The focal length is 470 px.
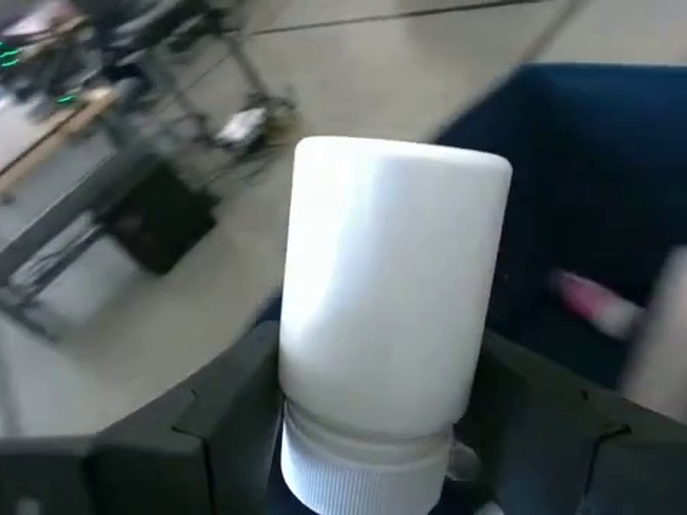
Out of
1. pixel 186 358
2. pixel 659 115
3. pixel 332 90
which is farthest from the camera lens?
pixel 332 90

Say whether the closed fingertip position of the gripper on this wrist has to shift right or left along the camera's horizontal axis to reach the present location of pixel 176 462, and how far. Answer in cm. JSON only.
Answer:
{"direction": "left", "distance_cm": 2.4}

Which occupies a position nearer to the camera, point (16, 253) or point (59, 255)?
point (16, 253)

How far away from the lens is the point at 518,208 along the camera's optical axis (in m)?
0.45

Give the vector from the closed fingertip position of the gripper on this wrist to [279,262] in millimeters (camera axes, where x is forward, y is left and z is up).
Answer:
(2141, 318, -5)

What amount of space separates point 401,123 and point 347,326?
8.398 ft

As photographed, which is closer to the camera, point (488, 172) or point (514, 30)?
point (488, 172)

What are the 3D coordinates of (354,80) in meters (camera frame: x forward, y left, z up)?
(3.151, -0.070, 1.198)

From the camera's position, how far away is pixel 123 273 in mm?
2886

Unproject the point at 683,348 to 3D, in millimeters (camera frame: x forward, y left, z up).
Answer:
(355, -258, -69)

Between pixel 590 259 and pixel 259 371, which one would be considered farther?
pixel 590 259

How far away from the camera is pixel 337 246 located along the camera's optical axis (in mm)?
78

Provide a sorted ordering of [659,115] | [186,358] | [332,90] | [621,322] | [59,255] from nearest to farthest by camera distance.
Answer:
1. [659,115]
2. [621,322]
3. [186,358]
4. [59,255]
5. [332,90]

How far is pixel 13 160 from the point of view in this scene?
173.3 centimetres

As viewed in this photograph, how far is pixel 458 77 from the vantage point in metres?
2.57

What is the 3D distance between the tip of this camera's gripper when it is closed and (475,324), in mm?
31

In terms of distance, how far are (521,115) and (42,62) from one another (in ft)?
8.05

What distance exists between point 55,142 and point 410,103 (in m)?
1.77

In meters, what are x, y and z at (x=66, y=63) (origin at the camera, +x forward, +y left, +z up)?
(2.161, 1.324, 0.926)

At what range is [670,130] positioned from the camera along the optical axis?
0.34 meters

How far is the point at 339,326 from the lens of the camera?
0.08m

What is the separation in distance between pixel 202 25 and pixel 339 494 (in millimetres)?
2946

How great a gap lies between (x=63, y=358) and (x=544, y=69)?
2.85m

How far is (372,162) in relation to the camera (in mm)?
73

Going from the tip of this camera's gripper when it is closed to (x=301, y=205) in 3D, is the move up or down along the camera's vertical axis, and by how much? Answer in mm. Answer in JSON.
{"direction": "up", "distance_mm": 30}

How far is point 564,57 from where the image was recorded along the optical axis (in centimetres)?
226.4

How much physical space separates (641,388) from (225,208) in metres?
2.70
